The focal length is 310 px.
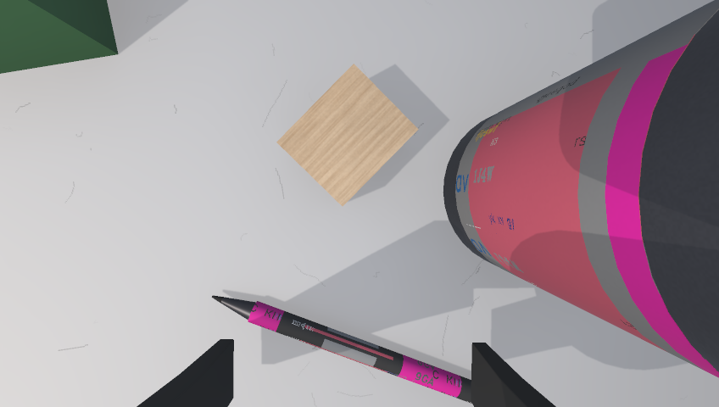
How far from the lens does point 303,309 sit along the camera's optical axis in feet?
0.429

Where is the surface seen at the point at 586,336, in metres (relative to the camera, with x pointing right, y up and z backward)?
(0.100, -0.058, -0.136)

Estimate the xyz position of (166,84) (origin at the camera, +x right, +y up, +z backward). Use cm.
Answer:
(-7.8, 4.8, -12.5)

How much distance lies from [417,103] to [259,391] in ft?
0.453

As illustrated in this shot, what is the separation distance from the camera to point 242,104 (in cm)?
12.6

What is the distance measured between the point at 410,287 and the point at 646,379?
4.52 inches

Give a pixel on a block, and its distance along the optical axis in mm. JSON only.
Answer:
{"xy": [348, 135], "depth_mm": 105}

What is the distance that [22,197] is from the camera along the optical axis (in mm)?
124

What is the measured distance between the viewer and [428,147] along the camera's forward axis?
0.130m

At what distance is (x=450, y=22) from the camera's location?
12.8 cm

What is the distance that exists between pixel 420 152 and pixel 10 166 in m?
0.165

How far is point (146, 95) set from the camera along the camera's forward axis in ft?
0.409

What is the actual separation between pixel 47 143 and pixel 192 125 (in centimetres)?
5.8

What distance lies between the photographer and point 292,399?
132 millimetres

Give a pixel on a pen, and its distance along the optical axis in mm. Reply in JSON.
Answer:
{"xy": [350, 347], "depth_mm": 124}

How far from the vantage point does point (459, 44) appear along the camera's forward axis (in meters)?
0.129
